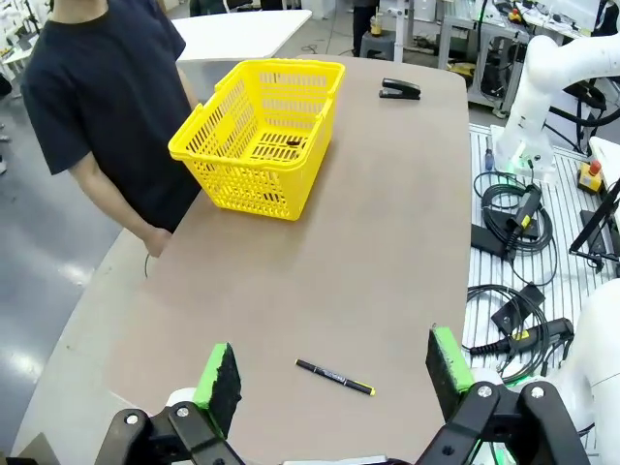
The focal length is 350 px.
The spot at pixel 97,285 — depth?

~1.71 m

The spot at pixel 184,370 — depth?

~0.54 m

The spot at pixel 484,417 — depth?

~0.08 m

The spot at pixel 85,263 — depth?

~1.81 m

